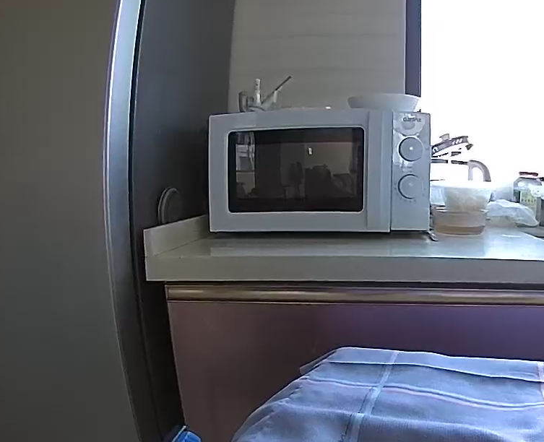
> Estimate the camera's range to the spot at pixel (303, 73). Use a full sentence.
From where the picture was taken, the spot at pixel (303, 73) is about 124.3 cm away.
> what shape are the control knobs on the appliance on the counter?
The knobs are round.
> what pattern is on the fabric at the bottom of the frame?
It has a checked pattern with pale lines crossing on blue-grey.
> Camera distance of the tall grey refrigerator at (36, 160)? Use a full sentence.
The camera sees the tall grey refrigerator at (36, 160) at a depth of 67.3 cm.
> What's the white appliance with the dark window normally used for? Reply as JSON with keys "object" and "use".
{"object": "microwave oven", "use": "heating or cooking food"}
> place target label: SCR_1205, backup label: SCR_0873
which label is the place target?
SCR_1205
